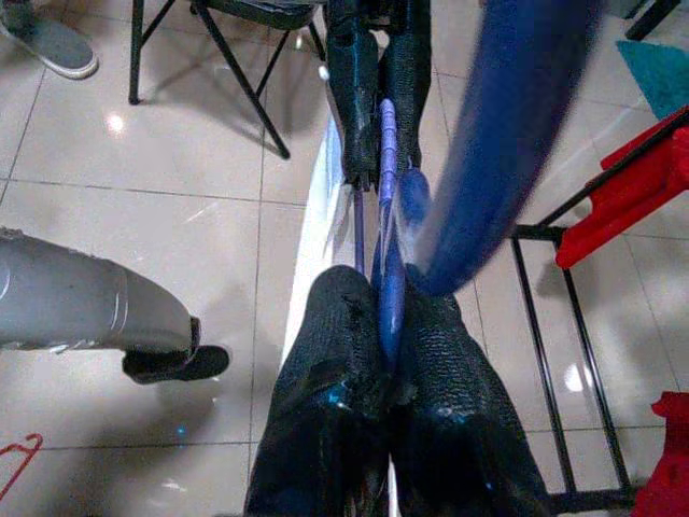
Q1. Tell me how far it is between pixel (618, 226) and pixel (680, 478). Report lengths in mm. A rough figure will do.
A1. 456 mm

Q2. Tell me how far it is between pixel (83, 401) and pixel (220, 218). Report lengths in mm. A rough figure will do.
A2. 465 mm

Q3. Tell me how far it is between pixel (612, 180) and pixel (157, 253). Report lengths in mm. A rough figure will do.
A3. 1006 mm

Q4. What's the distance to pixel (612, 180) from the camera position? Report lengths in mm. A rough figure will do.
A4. 926 mm

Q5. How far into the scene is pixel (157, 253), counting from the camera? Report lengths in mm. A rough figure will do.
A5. 957 mm

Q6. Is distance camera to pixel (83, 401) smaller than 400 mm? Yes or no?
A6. No

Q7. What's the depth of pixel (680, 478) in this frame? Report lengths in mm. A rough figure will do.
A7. 745 mm

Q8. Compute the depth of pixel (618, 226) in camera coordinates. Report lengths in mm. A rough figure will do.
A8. 848 mm

